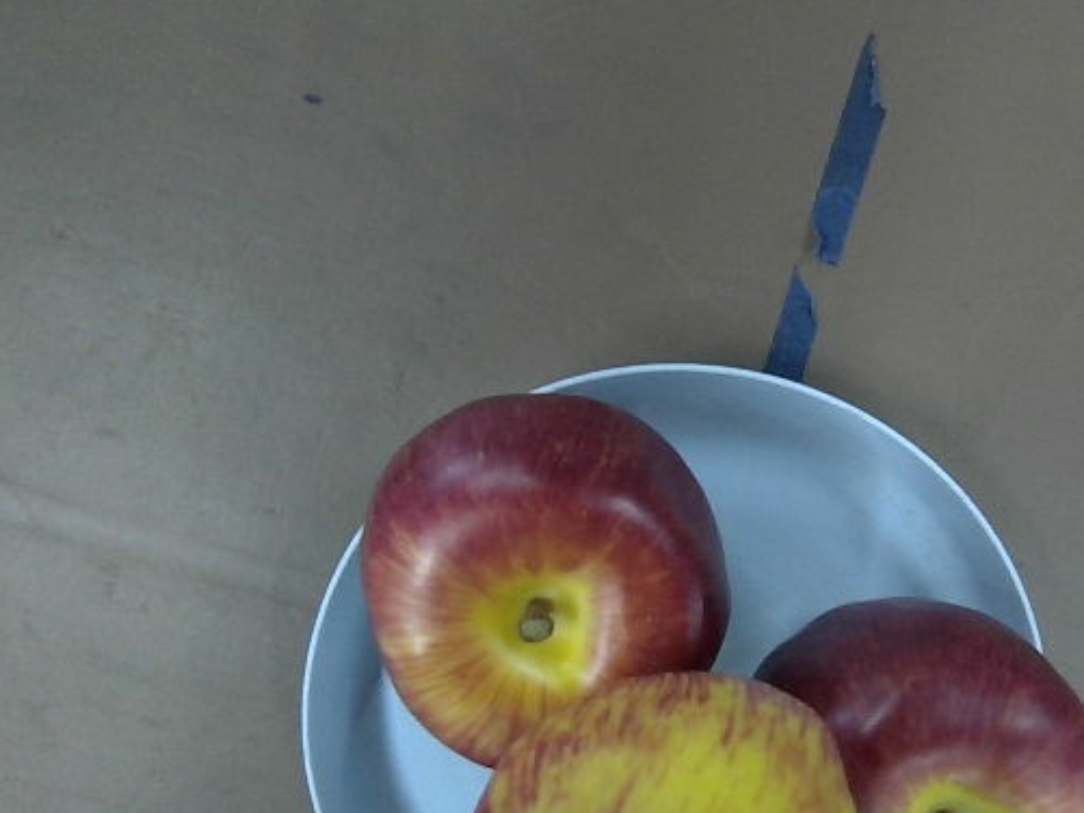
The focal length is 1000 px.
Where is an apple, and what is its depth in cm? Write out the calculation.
Location: (546, 558)
Edge pixels: (374, 630), (700, 484)
Apparent span = √((700 − 374)² + (630 − 484)²) = 357 px
Real span ≈ 6.9 cm
Distance = focal length × real span ÷ apparent span = 1000 × 6.9 ÷ 357 = 19.3 cm
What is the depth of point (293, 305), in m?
0.247
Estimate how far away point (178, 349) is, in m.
0.249
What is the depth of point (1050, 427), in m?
0.252
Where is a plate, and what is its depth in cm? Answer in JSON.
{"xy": [834, 509], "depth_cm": 24.9}
